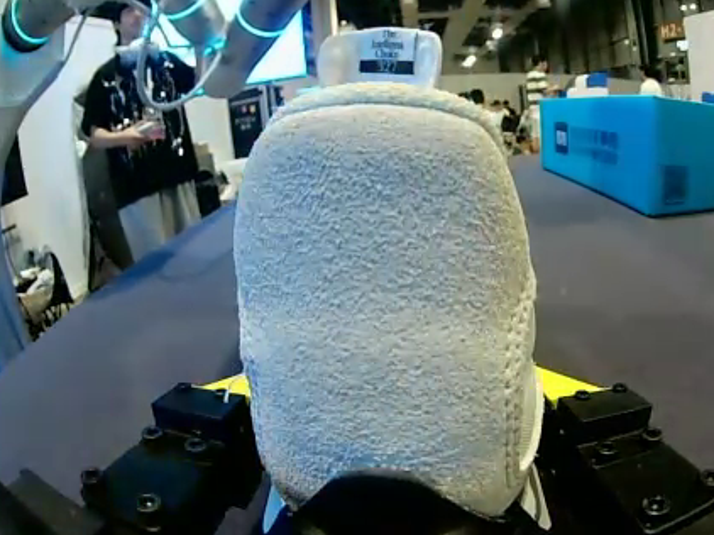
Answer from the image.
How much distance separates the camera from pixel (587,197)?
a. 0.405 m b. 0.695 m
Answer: a.
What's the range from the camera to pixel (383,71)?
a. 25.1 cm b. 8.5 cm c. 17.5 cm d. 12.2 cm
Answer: c.
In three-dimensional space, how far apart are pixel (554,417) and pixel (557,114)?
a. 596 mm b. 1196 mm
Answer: a.
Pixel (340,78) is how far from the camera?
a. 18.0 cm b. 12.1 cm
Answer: a.
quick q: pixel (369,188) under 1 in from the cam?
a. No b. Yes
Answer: a.
